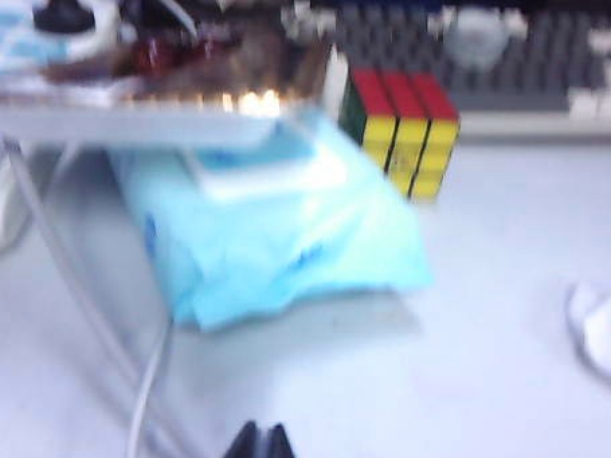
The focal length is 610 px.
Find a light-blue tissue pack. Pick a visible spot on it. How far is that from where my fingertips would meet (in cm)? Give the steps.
Where the fingertips would meet: at (263, 428), depth ≈ 9.5 cm
Light-blue tissue pack: at (289, 219), depth ≈ 26.6 cm
Ahead = object depth - fingertip depth = 26.6 - 9.5 = 17.1 cm
Right of the fingertips ≈ -0.5 cm
Down from the fingertips ≈ -2.2 cm
Straight-line distance = √(ahead² + right² + down²) = √(17.1² + (-0.5)² + (-2.2)²) = 17.2 cm
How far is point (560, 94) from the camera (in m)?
0.424
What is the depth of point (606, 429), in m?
0.252
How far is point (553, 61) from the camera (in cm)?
44.3
